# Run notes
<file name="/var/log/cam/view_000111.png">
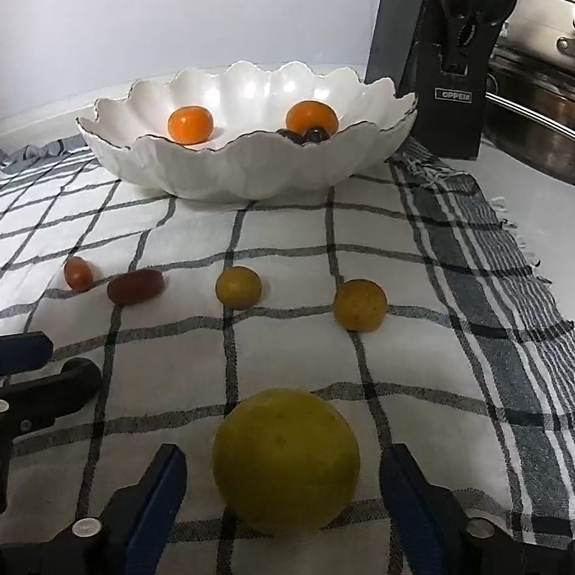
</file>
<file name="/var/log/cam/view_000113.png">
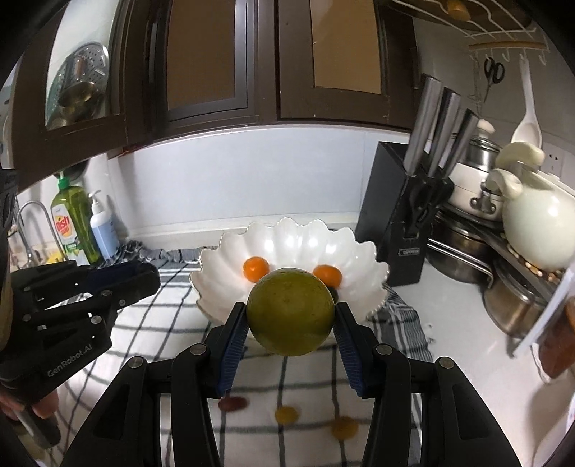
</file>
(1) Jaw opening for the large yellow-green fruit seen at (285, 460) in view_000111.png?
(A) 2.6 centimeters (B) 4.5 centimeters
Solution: B
